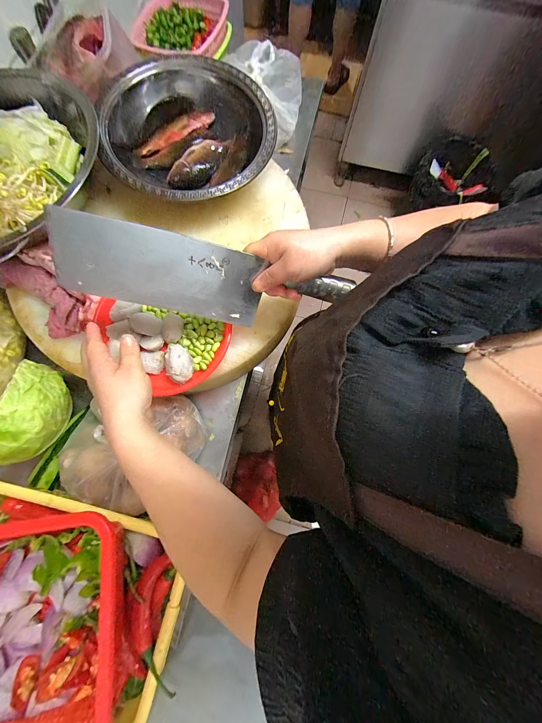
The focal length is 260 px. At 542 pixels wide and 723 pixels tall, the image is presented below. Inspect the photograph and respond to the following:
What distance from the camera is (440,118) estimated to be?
110.3cm

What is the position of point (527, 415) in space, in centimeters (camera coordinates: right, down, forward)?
(11.3, 2.4, 11.4)

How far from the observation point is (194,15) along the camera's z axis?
55.4cm

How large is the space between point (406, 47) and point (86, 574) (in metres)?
1.822

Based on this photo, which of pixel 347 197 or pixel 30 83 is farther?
pixel 347 197

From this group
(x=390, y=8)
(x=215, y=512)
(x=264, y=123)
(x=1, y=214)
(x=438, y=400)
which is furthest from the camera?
(x=390, y=8)

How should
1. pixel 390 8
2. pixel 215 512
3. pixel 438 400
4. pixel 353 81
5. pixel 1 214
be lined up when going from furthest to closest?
pixel 353 81, pixel 390 8, pixel 1 214, pixel 215 512, pixel 438 400

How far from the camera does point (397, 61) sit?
1101 mm

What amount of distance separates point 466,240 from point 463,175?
169.3 cm

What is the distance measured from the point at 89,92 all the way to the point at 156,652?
822 mm

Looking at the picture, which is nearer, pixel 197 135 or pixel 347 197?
pixel 197 135

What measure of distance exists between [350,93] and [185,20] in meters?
1.723

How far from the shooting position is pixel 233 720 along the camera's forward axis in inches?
14.40

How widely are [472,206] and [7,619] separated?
70.4 centimetres

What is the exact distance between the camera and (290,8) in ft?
4.792

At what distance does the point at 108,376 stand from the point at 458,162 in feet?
5.862

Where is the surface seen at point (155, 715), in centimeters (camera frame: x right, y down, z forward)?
(-15.3, 46.7, 34.0)

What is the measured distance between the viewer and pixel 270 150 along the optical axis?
1.311 feet

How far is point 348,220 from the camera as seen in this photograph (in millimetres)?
1557

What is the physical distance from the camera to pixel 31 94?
1.311 ft

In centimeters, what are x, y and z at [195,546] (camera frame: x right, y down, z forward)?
(-6.6, 16.3, 22.7)

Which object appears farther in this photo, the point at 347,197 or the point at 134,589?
the point at 347,197

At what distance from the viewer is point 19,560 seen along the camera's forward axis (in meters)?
0.316
